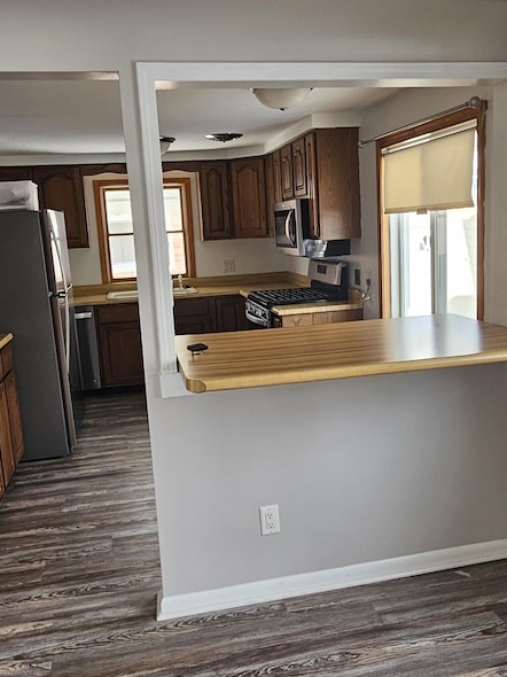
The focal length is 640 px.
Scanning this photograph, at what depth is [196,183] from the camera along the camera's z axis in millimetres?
6211

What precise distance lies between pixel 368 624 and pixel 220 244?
4.52m

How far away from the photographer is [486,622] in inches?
91.9

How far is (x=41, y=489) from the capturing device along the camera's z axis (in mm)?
3815

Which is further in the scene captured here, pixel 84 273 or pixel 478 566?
pixel 84 273

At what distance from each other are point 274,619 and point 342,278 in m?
2.66

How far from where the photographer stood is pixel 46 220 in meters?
4.05

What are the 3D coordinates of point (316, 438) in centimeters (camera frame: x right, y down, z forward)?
(25, 40, 253)

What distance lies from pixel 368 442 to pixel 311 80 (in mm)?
1398

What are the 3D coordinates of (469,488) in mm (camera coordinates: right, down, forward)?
(924, 640, 2706)

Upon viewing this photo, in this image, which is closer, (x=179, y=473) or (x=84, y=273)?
(x=179, y=473)

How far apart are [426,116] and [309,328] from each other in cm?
135

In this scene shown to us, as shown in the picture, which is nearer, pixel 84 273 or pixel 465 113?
pixel 465 113

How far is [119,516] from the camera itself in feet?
11.2

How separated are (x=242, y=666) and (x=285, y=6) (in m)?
2.28

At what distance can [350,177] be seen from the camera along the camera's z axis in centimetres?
418

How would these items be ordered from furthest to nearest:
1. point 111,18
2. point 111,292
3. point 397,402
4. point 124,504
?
1. point 111,292
2. point 124,504
3. point 397,402
4. point 111,18

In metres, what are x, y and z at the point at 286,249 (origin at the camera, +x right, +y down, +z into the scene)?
(0.28, -0.75, 5.39)

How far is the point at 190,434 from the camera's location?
241 centimetres

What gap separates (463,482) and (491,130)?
4.80 ft

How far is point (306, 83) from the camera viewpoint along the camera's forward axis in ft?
7.59

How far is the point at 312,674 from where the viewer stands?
2133 mm

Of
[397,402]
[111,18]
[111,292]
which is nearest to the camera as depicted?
[111,18]
